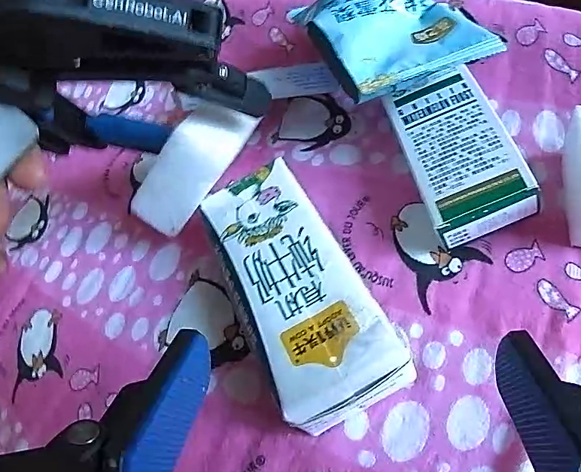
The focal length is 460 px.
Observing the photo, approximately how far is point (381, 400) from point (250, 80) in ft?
0.51

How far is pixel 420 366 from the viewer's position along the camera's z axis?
0.599ft

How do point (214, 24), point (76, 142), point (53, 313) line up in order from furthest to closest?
1. point (53, 313)
2. point (76, 142)
3. point (214, 24)

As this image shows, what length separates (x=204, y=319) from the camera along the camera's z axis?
0.23 metres

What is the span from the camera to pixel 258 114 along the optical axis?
0.714ft

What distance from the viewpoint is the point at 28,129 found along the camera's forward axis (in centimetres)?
15.3

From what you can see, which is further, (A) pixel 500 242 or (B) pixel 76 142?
(B) pixel 76 142

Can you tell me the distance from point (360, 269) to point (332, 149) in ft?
0.29

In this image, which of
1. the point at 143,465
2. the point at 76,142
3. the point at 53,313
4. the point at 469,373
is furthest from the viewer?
the point at 53,313

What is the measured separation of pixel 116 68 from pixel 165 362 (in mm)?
121

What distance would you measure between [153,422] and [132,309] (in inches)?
6.50

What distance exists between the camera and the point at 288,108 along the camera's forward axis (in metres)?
0.30

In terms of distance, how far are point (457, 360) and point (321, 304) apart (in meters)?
0.06

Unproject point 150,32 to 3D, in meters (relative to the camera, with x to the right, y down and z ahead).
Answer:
(-0.049, -0.068, 0.143)

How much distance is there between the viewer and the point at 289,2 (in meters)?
0.31

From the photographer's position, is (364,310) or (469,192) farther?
(469,192)

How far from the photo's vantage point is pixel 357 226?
23.5 cm

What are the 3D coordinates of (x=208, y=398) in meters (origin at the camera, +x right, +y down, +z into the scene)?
(-0.038, 0.073, 0.200)

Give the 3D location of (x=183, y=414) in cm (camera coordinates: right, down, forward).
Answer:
(-2.6, 4.2, 10.2)

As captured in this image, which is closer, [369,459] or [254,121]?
[369,459]

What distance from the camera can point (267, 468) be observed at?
0.17m

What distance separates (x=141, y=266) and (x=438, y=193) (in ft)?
0.55

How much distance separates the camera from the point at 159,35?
0.477ft
